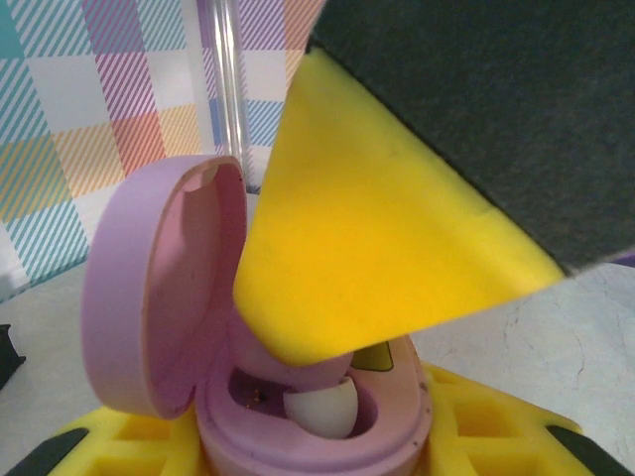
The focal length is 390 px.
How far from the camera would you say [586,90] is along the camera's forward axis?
34mm

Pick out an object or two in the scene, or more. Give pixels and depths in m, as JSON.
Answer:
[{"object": "whitish plastic earbud", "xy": [321, 408], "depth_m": 0.056}]

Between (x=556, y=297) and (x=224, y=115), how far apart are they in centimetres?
63.0

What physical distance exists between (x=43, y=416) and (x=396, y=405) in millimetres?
363

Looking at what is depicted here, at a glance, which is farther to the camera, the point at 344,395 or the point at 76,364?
the point at 76,364

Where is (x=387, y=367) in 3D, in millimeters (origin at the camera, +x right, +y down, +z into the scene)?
(13, 22, 67)

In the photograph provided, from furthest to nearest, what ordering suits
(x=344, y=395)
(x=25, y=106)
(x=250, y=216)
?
1. (x=250, y=216)
2. (x=25, y=106)
3. (x=344, y=395)

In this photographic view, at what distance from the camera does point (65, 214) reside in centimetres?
52.6

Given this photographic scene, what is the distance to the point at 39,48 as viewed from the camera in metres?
0.461

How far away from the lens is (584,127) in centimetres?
3.4

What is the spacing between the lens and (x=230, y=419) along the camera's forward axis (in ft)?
0.179

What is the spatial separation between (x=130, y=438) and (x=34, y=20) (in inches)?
22.37

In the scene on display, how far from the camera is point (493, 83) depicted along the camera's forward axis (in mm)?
35

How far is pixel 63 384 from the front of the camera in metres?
0.343

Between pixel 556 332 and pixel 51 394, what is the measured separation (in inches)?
18.90

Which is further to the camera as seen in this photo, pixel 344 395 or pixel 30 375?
pixel 30 375

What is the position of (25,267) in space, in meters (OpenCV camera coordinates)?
(-0.365, 0.036, 0.491)

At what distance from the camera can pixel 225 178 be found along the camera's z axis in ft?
0.279
